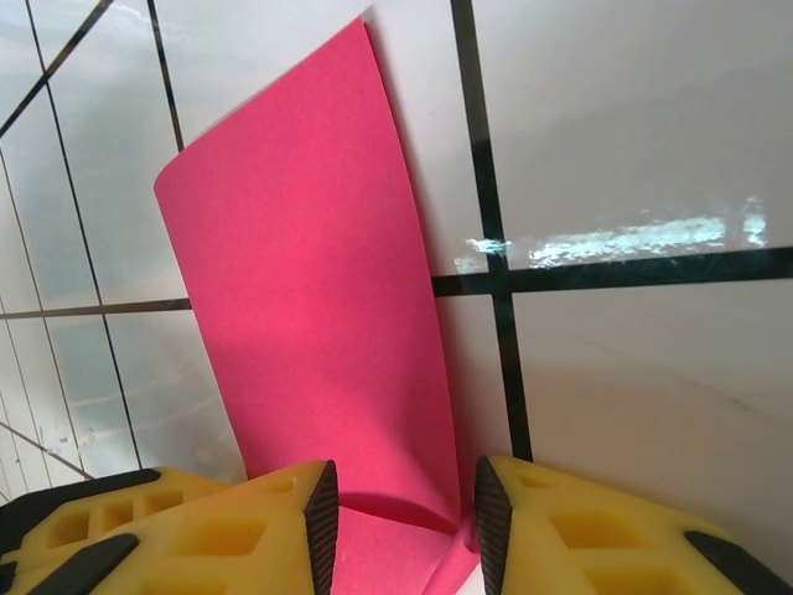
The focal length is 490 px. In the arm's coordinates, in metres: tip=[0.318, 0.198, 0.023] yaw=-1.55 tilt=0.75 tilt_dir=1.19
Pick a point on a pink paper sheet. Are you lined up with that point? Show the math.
Pink paper sheet: pixel (288, 205)
Going straight down, the gripper lands at: (441, 460)
Offset right in the picture ≈ -0.042 m
Offset up in the picture ≈ 0.053 m
Picture right, in the arm's axes = (cos(yaw), sin(yaw)) = (cos(-1.55), sin(-1.55)) = (0.021, -1.000)
Picture up, in the arm's axes = (-sin(yaw), cos(yaw)) = (1.000, 0.021)
Move = offset right * picture right + offset up * picture up = -0.042 * (0.021, -1.000) + 0.053 * (1.000, 0.021) = (0.052, 0.043) m
Goal = tip + move = (0.318, 0.198) + (0.052, 0.043) = (0.370, 0.241) m
Distance to move = sqrt(0.052^2 + 0.043^2) = 0.067 m
Lined up (within 0.02 m)? 0.067 >= 0.02, so no
